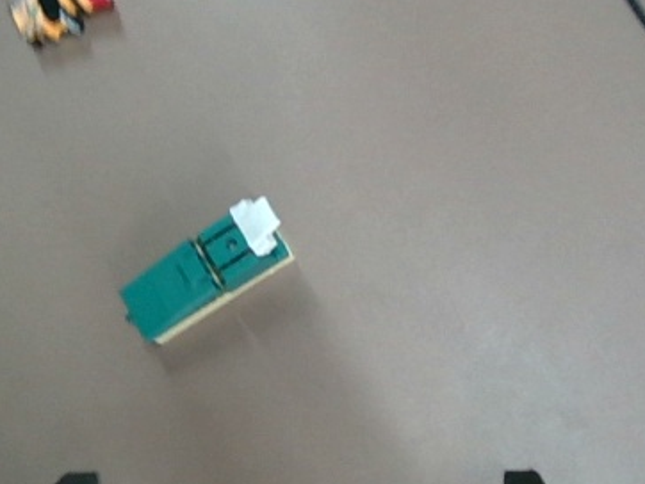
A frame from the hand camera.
Does the spot at (125, 98) lie farther from the camera than the spot at (526, 459)? Reply YES or NO.
YES.
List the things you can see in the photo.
A teal and cream block-like part with a white piece, a blurry orange, black and red item, dark bits at the edges
Checking: how far is the spot at (95, 449) from my camera right now? (Unit: inches) Roughly is fine. Reply in plain English.
Measured from the camera, the spot at (95, 449) is 20 inches away.
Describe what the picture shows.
A small block-like part lies on a plain greyish-brown surface, with a colourful item partly visible in a corner.
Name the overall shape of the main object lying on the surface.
Roughly a rectangular block
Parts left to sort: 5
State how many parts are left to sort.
5 parts
Could you work out the distance between the point at (207, 280) and the spot at (111, 152)? (Unit: inches) Roughly is fine. Reply in plain English.
Taking depth into account, the point at (207, 280) and the spot at (111, 152) are 6 inches apart.
